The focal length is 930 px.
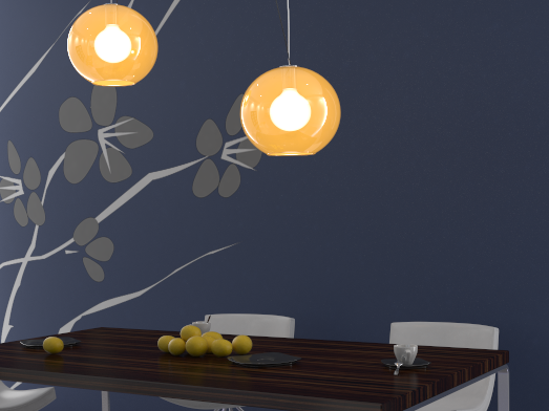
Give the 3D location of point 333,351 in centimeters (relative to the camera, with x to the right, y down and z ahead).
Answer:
(23, 56, 355)

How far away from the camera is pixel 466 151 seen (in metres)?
4.59

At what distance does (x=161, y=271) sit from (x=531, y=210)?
2.26 m

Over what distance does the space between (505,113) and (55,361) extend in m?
2.41

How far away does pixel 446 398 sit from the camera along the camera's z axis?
4065 mm

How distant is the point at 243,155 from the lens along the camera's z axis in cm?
527

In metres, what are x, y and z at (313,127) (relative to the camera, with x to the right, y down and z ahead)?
(0.13, -0.27, 3.20)

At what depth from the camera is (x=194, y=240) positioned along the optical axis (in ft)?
17.9

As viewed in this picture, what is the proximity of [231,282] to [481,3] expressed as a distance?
2.03 metres

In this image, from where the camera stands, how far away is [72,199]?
596 cm

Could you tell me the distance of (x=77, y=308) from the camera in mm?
5947

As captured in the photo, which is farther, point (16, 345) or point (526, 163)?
point (526, 163)

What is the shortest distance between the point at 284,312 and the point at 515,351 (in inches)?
51.3

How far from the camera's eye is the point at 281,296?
5.14 m

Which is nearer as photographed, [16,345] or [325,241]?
[16,345]

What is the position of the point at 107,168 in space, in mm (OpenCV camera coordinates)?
(-1038, -230, 5810)

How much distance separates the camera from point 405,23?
15.6 ft

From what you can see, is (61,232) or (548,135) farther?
(61,232)

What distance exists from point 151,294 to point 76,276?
63 centimetres

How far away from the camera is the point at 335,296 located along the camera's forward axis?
4966 millimetres

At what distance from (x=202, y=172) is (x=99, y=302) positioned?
44.8 inches

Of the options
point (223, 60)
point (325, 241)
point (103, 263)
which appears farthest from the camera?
point (103, 263)

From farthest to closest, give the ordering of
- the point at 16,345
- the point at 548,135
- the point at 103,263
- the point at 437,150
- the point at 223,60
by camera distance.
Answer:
the point at 103,263, the point at 223,60, the point at 437,150, the point at 548,135, the point at 16,345
